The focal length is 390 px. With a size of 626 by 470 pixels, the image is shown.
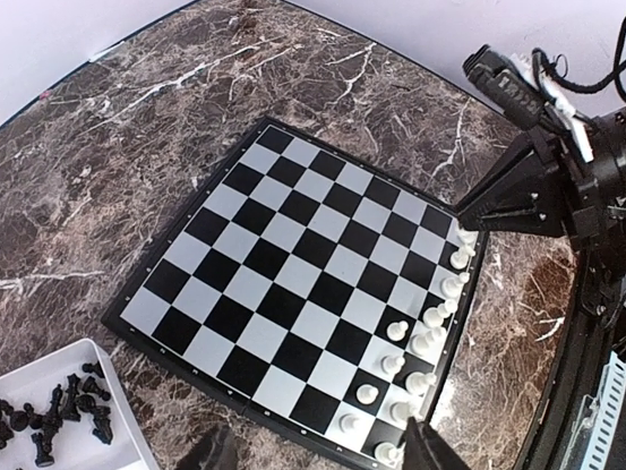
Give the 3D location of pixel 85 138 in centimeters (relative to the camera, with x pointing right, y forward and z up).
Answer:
(-26.7, 39.3, 11.3)

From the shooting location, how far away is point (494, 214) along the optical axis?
26.5 cm

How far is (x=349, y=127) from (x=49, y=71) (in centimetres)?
43.1

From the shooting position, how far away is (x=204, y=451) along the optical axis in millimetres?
76

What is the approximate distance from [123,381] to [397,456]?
0.232m

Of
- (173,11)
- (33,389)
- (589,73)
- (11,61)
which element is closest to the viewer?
(33,389)

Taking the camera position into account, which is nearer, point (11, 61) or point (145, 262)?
point (145, 262)

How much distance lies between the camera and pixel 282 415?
0.911 ft

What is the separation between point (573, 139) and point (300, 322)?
246 millimetres

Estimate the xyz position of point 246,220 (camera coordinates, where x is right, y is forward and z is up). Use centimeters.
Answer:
(-6.1, 35.5, 1.4)

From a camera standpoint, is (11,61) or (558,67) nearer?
(11,61)

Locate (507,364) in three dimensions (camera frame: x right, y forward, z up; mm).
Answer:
(194, 340, -128)

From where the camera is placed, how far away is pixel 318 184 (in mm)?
389

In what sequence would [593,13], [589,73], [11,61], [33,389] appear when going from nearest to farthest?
1. [33,389]
2. [11,61]
3. [593,13]
4. [589,73]

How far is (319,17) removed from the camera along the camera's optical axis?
58.5 centimetres

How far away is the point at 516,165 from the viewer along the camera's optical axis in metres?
0.237

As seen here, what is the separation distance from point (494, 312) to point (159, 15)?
0.653 meters

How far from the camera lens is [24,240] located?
12.69 inches

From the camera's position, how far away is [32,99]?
424mm

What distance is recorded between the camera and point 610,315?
379mm

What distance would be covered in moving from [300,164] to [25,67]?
0.404 meters

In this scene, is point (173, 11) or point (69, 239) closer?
point (69, 239)
